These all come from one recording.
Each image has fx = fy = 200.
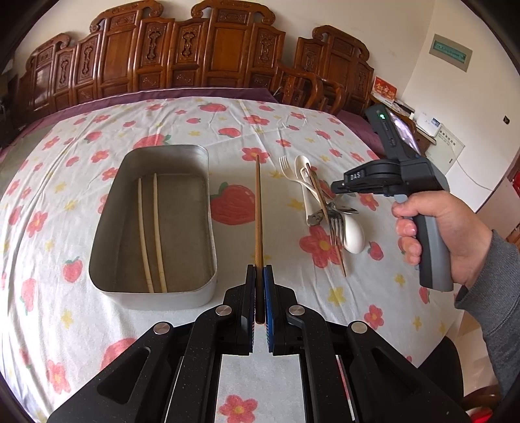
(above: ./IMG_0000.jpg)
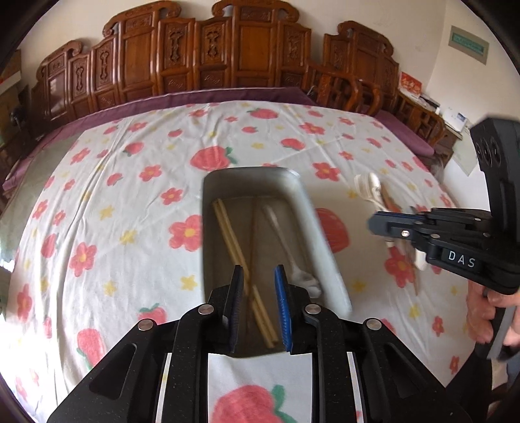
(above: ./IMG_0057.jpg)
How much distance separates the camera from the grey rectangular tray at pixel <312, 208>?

roughly 21.6 centimetres

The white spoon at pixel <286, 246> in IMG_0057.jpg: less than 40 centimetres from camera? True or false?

true

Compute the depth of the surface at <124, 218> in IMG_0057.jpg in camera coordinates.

roughly 24.6 centimetres

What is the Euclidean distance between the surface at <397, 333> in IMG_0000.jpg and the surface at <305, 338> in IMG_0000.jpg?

roughly 24.5 centimetres

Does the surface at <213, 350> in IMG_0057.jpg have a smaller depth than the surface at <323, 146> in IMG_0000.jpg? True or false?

true

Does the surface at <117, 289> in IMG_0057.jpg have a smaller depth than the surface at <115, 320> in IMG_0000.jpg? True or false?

false

